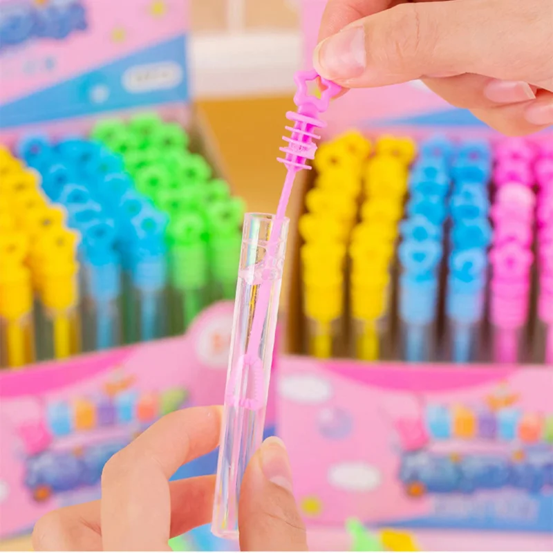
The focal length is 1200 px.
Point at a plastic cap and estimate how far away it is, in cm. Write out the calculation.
Position in the image: (417, 298)
Edge pixels: (415, 276), (420, 324)
Size in the image = √((420 - 415)² + (324 - 276)²) = 48 px
True size ≈ 1.6 cm
Distance from the camera = focal length · true size / size in the image = 1200 · 1.6 / 48 = 40.0 cm
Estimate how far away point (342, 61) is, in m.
0.298
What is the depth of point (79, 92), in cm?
46.6
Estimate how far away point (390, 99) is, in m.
0.453
